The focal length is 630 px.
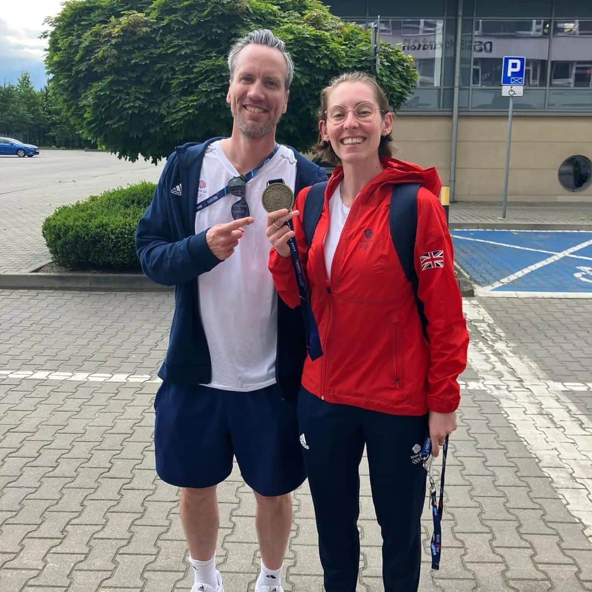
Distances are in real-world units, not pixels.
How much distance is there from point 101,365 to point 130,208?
485 cm

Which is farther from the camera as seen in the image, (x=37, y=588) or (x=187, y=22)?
(x=187, y=22)

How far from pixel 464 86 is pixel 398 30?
2.14m

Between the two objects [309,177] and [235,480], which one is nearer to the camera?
[309,177]

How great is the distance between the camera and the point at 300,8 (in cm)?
1008

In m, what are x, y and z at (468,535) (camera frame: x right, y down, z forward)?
(0.86, 1.19, 3.17)

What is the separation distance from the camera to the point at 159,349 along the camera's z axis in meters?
6.07

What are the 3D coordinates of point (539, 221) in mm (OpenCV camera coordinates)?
(5107, -1557, 13305)

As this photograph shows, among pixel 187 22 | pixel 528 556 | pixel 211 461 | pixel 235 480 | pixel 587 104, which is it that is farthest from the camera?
pixel 587 104

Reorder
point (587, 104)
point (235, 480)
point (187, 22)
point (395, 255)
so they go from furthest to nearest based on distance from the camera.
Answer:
point (587, 104) → point (187, 22) → point (235, 480) → point (395, 255)

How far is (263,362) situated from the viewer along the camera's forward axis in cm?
241

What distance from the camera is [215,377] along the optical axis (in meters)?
2.41

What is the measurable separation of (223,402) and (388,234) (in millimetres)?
919

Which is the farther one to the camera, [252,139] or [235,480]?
[235,480]

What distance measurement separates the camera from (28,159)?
42.9m

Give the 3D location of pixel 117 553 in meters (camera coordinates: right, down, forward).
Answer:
(-0.85, 1.22, 3.02)

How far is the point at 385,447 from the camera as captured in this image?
213 centimetres

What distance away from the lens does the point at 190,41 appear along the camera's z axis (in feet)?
28.6

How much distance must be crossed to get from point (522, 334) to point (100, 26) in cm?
718

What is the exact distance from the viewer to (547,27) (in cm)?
1570

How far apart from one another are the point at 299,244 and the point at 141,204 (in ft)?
28.5

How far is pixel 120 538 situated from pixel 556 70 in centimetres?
1626

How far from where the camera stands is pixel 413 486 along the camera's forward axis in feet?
7.09
